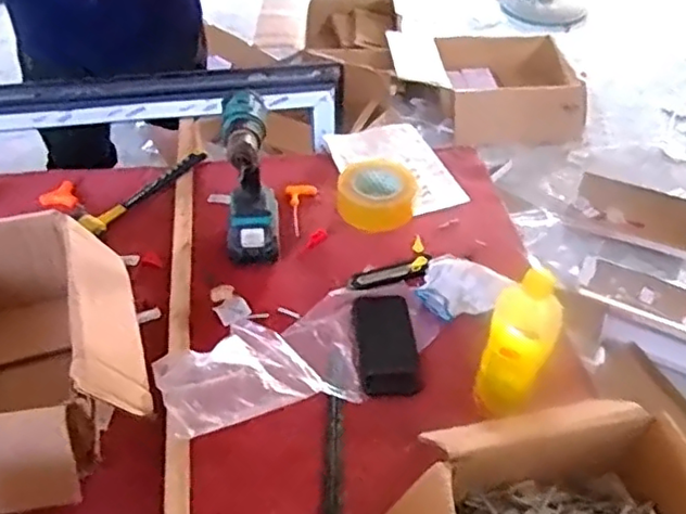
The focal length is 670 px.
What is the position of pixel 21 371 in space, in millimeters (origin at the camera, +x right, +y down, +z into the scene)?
(-415, 148, 858)

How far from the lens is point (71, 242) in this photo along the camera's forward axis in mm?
828

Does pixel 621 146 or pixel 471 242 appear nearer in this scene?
pixel 471 242

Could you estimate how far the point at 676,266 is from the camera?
222.5 cm

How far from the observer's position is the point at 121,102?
128.8 cm

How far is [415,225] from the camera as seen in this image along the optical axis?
3.576 ft

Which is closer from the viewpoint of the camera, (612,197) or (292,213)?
(292,213)

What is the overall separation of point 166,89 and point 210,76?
0.294ft

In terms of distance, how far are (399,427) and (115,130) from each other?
82.21 inches

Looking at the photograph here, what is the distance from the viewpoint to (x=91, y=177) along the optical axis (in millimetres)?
1192

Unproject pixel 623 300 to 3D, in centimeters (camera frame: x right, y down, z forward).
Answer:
(87.3, 13.7, 206.9)

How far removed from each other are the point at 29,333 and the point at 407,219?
592 mm

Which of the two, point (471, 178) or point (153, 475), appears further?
point (471, 178)

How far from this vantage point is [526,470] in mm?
681

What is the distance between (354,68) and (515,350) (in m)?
1.886

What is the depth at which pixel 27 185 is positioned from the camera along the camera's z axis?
1.170 m

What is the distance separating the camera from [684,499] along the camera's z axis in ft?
2.052

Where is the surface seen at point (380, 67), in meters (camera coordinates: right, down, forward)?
(0.141, -0.715, 2.510)

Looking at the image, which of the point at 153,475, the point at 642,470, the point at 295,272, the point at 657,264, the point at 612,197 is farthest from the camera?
the point at 612,197

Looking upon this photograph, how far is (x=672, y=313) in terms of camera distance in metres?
2.046

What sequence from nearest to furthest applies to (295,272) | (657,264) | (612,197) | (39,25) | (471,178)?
(295,272) < (471,178) < (39,25) < (657,264) < (612,197)

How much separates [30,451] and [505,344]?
1.670 feet

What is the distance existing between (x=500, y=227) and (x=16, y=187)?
845 millimetres
